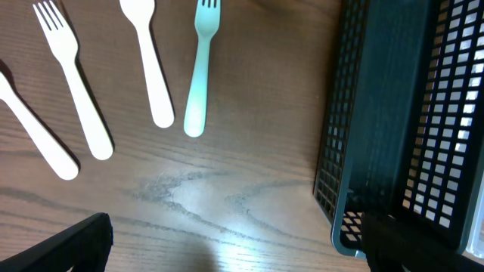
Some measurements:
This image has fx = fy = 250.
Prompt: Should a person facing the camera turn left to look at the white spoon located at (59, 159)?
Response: no

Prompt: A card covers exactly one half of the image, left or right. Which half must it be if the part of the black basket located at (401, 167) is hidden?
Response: right

